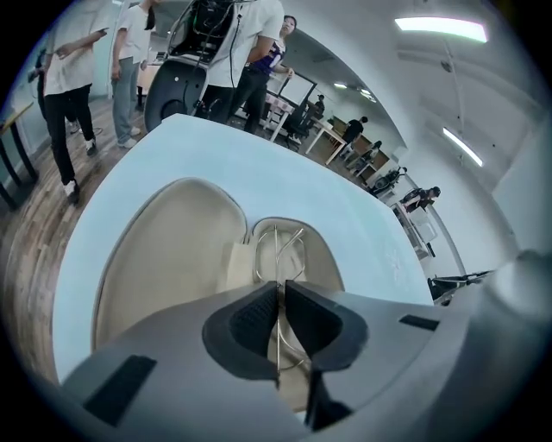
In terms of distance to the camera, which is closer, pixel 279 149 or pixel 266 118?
pixel 279 149

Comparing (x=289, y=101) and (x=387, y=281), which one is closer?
(x=387, y=281)

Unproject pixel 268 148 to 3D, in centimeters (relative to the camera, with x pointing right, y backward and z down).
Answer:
(-2.1, -28.3, -16.4)

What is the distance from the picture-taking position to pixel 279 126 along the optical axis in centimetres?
164.7

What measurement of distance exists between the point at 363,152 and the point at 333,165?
6.606 feet

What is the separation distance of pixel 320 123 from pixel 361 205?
9.334 ft

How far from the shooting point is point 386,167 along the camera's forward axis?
12.391 feet

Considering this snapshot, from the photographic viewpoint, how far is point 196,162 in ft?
0.533

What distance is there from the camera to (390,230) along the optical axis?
0.438 metres

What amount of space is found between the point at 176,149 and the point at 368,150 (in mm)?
5454

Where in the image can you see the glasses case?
(169,260)

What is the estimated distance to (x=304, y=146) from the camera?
2.831m

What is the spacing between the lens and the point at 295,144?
2.482 m

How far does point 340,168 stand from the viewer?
11.377ft

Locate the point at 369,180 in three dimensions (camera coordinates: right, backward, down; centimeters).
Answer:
(357.5, -436.6, -148.6)

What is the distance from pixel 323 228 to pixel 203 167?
0.210m

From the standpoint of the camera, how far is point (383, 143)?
11.571ft

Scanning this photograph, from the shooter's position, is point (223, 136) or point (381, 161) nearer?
point (223, 136)
